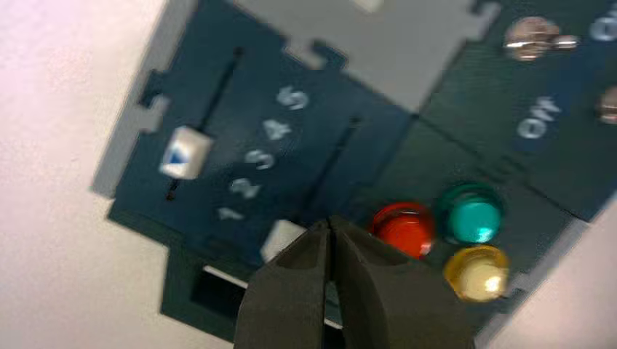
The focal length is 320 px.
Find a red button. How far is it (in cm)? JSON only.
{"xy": [404, 228], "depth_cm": 14.4}
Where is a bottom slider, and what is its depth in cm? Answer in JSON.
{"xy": [280, 238], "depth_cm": 14.3}
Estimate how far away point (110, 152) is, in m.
0.135
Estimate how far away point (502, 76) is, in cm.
13.4
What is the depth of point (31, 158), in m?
0.137
